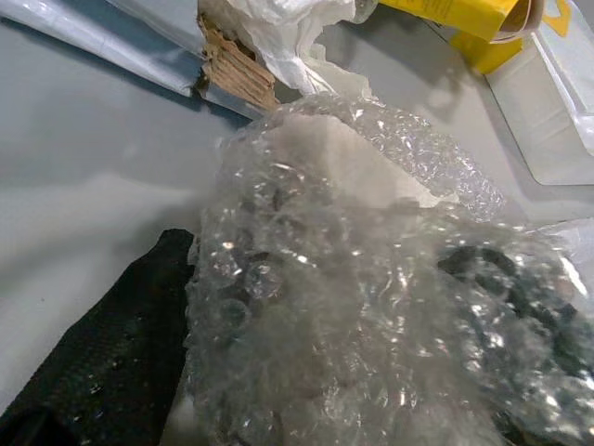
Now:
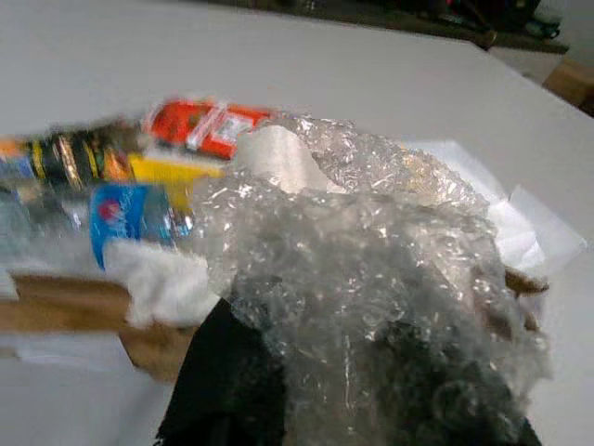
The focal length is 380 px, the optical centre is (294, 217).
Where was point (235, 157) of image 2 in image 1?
moved
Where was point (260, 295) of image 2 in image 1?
moved
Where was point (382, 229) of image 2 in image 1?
moved
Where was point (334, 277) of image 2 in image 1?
moved
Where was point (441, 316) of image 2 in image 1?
moved
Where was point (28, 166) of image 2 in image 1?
out of view
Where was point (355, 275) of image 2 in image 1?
moved
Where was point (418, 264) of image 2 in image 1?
moved
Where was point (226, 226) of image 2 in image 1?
moved
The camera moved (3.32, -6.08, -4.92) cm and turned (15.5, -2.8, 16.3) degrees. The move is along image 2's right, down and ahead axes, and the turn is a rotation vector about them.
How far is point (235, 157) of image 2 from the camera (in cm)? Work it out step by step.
Match in image 1: it moved, so can't triangulate
Depth by eye ≈ 9.0 cm
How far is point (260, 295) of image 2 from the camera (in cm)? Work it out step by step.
Match in image 1: it moved, so can't triangulate
Depth by eye ≈ 6.4 cm
